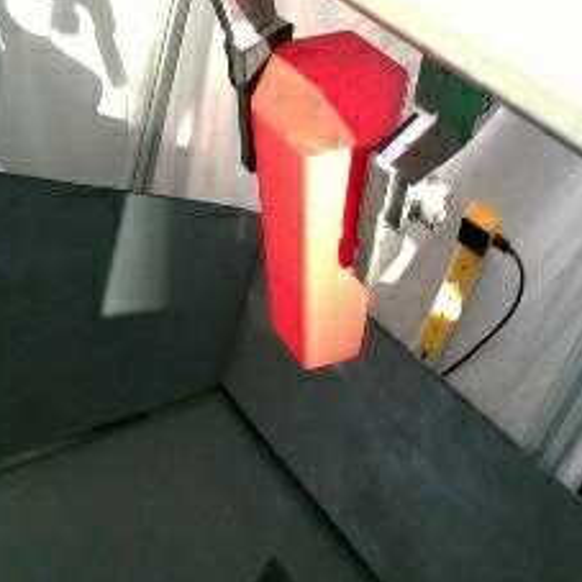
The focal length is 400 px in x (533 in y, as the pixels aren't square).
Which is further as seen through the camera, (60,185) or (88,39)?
(88,39)

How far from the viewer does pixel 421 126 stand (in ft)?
0.349

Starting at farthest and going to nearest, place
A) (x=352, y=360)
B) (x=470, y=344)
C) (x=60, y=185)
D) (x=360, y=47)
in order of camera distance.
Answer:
1. (x=470, y=344)
2. (x=352, y=360)
3. (x=60, y=185)
4. (x=360, y=47)

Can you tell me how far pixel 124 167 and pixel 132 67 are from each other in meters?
0.187

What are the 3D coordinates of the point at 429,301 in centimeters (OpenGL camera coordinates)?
(22.0, -1.2, -63.8)

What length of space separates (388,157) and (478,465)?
46.9 centimetres

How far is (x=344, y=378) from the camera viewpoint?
1.835ft

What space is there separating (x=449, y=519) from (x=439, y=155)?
45.0 cm

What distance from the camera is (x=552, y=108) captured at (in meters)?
0.066

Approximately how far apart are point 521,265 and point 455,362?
0.149 meters

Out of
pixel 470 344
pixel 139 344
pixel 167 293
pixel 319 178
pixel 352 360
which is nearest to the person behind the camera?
pixel 319 178

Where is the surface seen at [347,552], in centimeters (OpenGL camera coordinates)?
(6.6, -23.0, -47.1)

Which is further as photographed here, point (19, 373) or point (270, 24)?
point (19, 373)

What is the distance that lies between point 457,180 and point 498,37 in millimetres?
594

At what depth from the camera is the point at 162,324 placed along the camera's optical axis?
1.689 feet

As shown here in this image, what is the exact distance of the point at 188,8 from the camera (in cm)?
93.3

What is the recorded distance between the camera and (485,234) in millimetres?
524

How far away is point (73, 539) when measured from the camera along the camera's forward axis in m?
0.349

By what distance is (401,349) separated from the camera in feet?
1.861

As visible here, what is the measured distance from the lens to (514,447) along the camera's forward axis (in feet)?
1.610

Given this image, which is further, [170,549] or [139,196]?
[139,196]

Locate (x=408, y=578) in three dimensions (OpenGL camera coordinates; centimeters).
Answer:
(13.1, -23.9, -44.6)

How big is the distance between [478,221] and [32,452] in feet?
1.794
